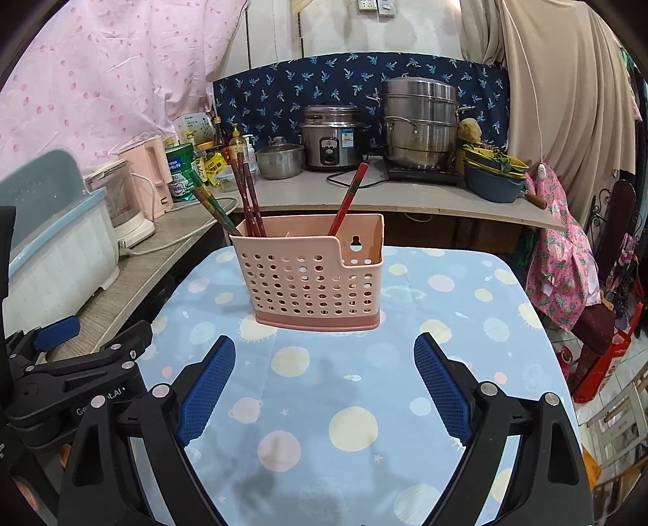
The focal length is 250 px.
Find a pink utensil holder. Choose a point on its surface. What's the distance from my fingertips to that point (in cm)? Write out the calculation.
Where the fingertips would meet: at (328, 341), depth ≈ 12.9 cm
Pink utensil holder: at (307, 280), depth ≈ 30.5 cm
Forward = object depth - fingertip depth = 30.5 - 12.9 = 17.6 cm
Right of the fingertips ≈ -2.4 cm
Down from the fingertips ≈ -2.6 cm
Total distance = sqrt(forward^2 + right^2 + down^2) = sqrt(17.6^2 + (-2.4)^2 + (-2.6)^2) = 18.0 cm
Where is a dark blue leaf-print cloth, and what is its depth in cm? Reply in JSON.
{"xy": [266, 99], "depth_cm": 98.3}
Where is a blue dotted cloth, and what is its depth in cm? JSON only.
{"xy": [325, 428], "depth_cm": 23.3}
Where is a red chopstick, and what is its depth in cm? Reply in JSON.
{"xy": [363, 167], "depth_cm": 27.1}
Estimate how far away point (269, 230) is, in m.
0.339
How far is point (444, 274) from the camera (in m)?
0.428
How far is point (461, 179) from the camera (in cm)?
72.9
